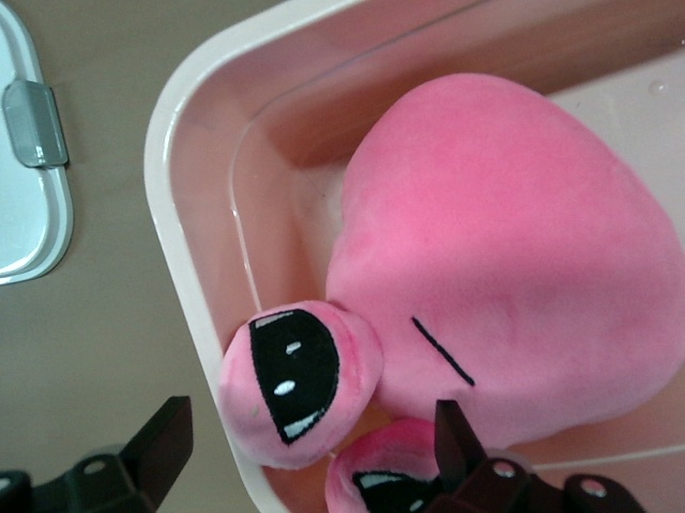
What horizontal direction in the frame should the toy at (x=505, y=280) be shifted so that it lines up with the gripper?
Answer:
left
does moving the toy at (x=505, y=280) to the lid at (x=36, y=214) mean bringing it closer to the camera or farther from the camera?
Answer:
farther
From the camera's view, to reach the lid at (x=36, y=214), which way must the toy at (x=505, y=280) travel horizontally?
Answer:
left
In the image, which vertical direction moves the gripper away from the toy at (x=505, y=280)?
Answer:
down
